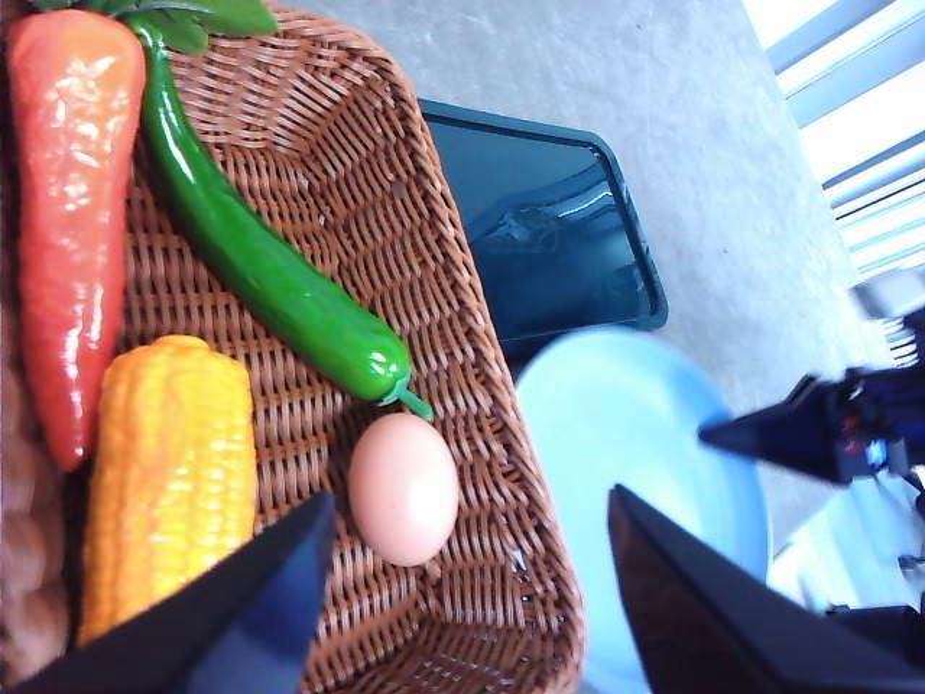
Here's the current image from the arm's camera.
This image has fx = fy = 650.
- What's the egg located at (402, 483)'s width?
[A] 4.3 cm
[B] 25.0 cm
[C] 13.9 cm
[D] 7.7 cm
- [A]
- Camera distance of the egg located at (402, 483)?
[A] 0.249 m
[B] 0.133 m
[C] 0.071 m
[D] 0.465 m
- [A]
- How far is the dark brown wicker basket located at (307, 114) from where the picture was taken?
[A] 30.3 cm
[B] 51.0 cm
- [A]
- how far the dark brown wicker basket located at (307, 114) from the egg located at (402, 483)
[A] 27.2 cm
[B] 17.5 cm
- [B]
